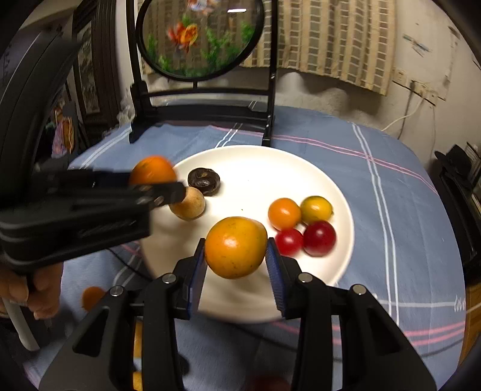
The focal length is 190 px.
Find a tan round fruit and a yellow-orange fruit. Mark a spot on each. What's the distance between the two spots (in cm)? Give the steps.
Tan round fruit: at (189, 204), depth ≈ 21.4 cm
Yellow-orange fruit: at (236, 247), depth ≈ 9.4 cm
Gap across the image ≈ 5.9 cm
Depth gap = 21.4 - 9.4 = 12.0 cm
Distance = √(gap across the image² + depth gap²) = √(5.9² + 12.0²) = 13.4 cm
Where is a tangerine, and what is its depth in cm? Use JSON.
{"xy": [153, 170], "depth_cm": 13.8}
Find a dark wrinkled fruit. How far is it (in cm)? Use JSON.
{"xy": [204, 181], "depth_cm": 24.7}
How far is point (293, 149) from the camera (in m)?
0.336
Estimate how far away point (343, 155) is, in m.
0.315
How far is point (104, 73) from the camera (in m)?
0.901
